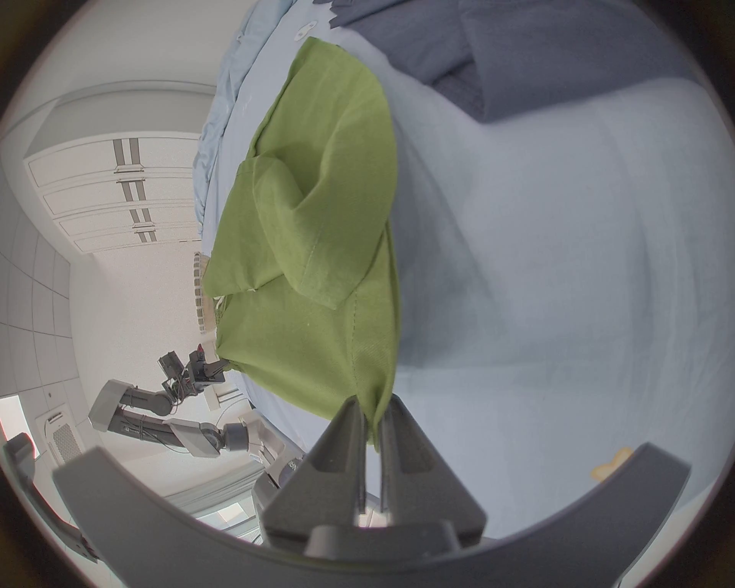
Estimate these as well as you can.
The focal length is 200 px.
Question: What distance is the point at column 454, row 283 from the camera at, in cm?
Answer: The depth of the point at column 454, row 283 is 8.0 cm.

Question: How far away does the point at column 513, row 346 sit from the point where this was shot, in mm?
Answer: The point at column 513, row 346 appears at a camera distance of 66 mm.

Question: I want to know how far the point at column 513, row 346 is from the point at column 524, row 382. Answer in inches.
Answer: The direct distance between the point at column 513, row 346 and the point at column 524, row 382 works out to 0.7 in.

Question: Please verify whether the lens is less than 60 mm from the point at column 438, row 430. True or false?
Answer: false

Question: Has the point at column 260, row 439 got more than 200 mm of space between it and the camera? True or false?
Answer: true

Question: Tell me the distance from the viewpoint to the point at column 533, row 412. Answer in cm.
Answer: The point at column 533, row 412 appears at a camera distance of 6.1 cm.

